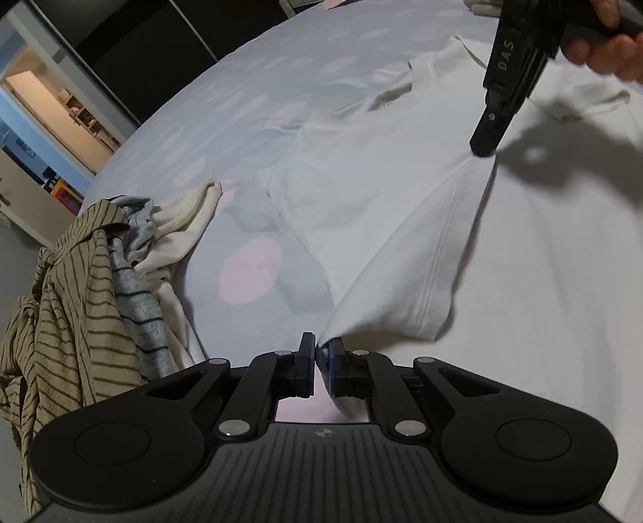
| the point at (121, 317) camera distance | 19 centimeters |
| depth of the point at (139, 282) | 22 centimeters |
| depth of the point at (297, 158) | 31 centimeters |
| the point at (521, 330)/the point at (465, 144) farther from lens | The point at (465, 144) |
